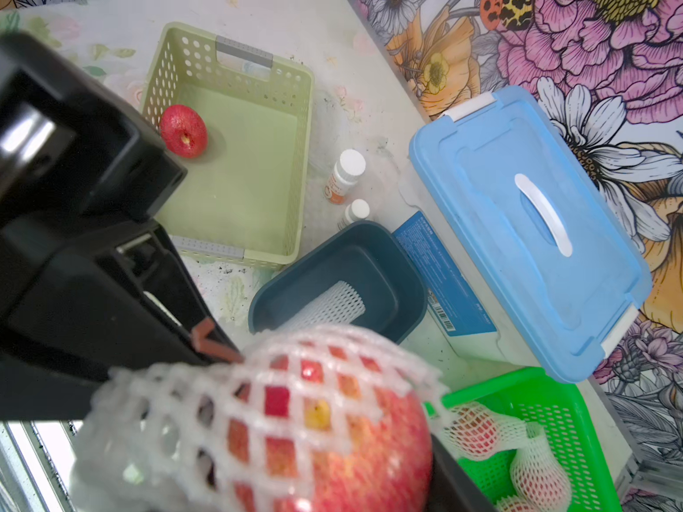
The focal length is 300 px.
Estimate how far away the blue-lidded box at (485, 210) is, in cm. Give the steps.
Actual size: about 32.3 cm
Opposite edges: (428, 123), (592, 370)
Apparent size = sqrt((592 - 428)^2 + (370 - 123)^2) = 296 px
Depth = focal length * actual size / apparent size = 300 * 32.3 / 296 = 32.7 cm
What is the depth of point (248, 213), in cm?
44.9
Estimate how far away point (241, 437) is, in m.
0.061
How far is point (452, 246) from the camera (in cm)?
37.8
